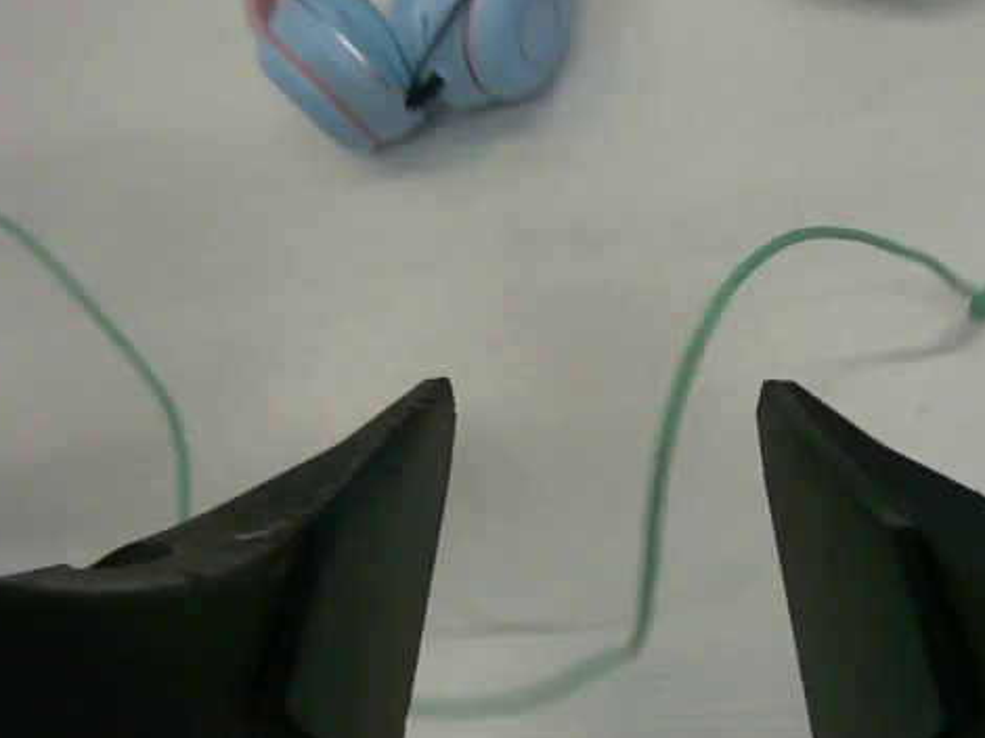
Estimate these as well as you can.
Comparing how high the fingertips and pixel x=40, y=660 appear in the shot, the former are higher.
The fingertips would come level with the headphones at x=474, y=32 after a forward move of 22.0 centimeters.
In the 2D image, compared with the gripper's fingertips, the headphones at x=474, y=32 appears higher.
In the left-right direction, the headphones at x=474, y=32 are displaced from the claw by 5.4 centimeters to the left.
